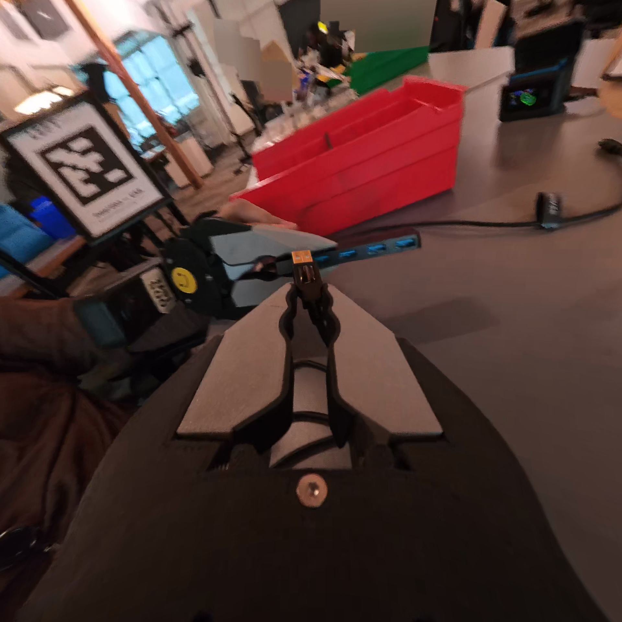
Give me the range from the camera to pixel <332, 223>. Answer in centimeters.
35.9

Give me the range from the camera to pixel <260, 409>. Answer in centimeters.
6.9

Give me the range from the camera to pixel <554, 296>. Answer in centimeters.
19.4

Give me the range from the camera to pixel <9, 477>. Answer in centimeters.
25.6

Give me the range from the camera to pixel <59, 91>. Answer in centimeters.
153.6

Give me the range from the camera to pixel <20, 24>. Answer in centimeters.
385.1

